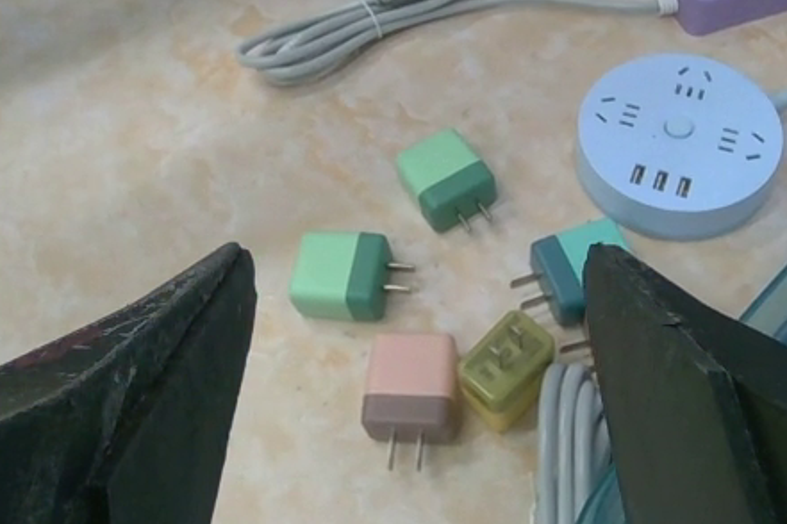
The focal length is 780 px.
Input: To line the green plug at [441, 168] up vertically with the free white socket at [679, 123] in the picture, must the green plug slide to the left?
Output: no
Input: If you edit the photo so the green plug and the free white socket trade places, would the green plug then be on the left or right of the free white socket?
Output: right
Input: Which would take less wrapping paper to cover completely, the free white socket or the green plug?
Output: the green plug
Input: In the sentence 'the green plug is ___ than the free white socket', which word makes the sentence true, bigger or smaller?
Output: smaller
